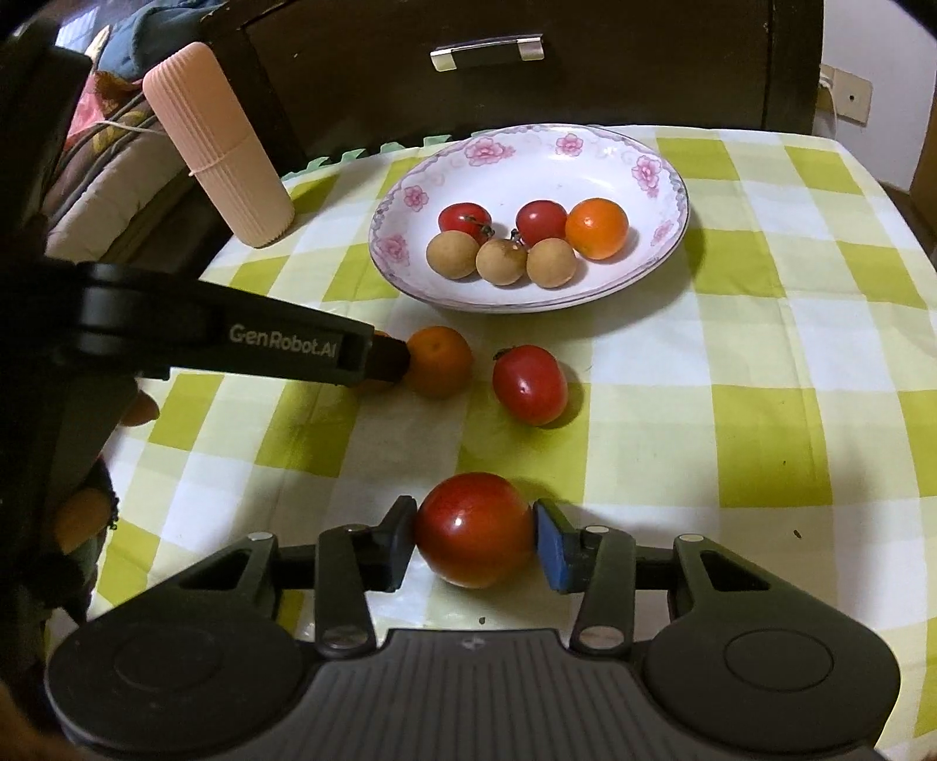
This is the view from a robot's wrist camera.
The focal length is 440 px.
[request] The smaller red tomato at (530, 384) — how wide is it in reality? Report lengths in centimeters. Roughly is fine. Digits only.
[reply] 3
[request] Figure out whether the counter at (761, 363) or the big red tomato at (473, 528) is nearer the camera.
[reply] big red tomato
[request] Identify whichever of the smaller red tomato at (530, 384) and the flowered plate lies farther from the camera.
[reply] flowered plate
